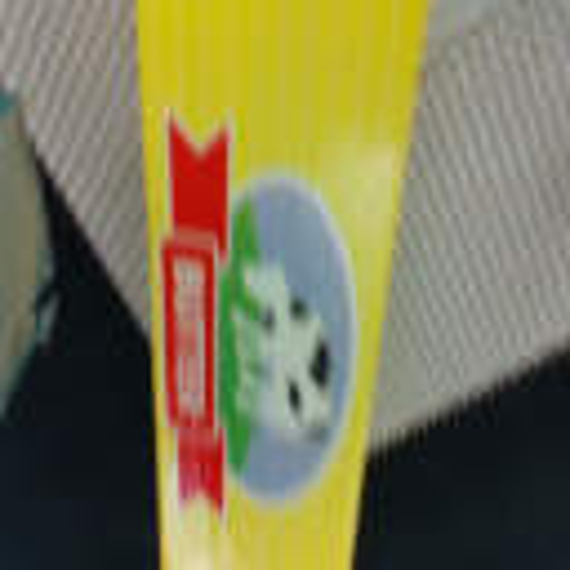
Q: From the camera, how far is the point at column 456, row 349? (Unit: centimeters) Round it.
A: Roughly 13 centimeters.
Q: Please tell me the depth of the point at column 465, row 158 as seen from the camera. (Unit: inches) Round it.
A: Roughly 4 inches.
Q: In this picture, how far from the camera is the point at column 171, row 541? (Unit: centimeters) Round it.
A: Roughly 14 centimeters.
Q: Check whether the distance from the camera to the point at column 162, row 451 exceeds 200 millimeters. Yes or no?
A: No.
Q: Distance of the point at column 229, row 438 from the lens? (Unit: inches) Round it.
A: Roughly 5 inches.
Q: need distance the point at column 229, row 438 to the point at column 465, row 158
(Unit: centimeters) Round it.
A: Roughly 7 centimeters.
